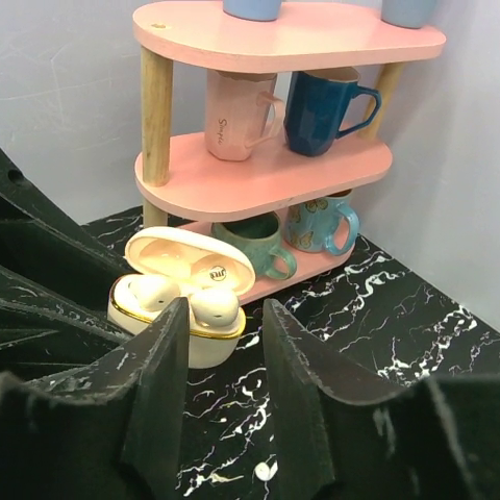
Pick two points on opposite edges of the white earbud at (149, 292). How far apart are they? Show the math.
Real size ≈ 1.4 cm
Endpoints: (138, 302), (167, 278)
Size in pixels = √((167 - 138)² + (302 - 278)²) = 38 px
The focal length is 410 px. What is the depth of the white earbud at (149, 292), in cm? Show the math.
Distance from the camera = focal length · real size / size in pixels = 410 · 1.4 / 38 = 15.1 cm
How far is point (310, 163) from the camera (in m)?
0.558
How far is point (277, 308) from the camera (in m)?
0.130
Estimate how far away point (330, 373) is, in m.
0.080
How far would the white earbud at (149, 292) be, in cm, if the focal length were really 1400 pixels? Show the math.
Distance from the camera = focal length · real size / size in pixels = 1400 · 1.4 / 38 = 51.6 cm
